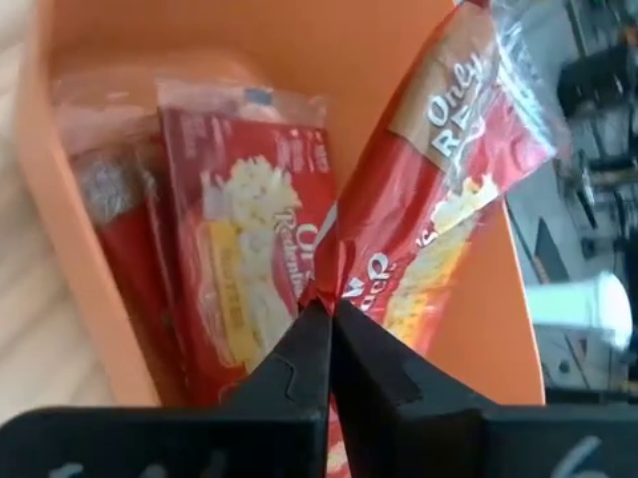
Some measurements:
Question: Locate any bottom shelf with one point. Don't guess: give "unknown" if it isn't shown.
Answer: unknown

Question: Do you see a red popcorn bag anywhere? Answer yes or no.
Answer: Yes

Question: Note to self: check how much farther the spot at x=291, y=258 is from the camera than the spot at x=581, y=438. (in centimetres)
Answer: 12.8

